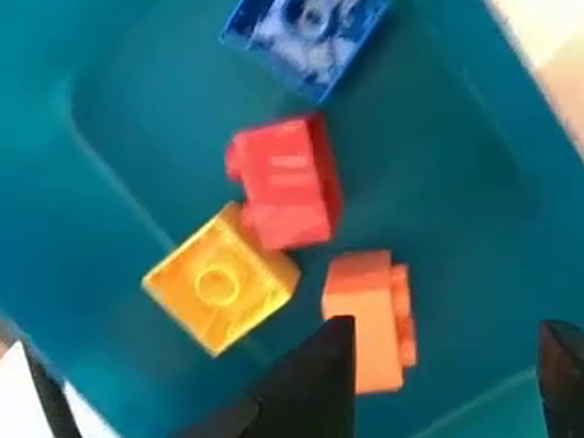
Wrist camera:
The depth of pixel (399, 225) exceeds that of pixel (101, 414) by 44 millimetres.
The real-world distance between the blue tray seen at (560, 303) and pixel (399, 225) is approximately 62 millimetres.
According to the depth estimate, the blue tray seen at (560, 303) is 193 millimetres from the camera.
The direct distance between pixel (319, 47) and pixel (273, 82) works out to 28 millimetres.
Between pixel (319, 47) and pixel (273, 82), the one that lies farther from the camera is pixel (273, 82).
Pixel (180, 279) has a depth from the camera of 183 millimetres.
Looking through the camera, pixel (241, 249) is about 175 millimetres away.
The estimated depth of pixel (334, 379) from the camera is 80 millimetres.
